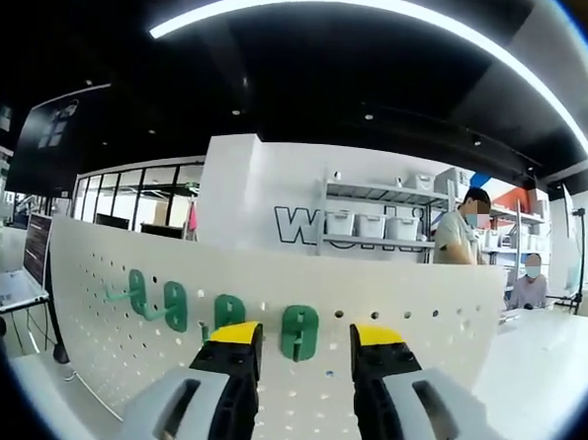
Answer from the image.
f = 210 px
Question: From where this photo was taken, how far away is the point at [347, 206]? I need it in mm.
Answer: 2622

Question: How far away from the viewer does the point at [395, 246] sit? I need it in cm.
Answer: 227.6

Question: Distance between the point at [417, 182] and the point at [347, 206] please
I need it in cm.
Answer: 95.1

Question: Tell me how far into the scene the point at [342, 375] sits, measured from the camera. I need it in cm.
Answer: 12.3

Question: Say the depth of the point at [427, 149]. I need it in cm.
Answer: 247.2

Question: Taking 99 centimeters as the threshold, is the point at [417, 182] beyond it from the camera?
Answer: Yes.

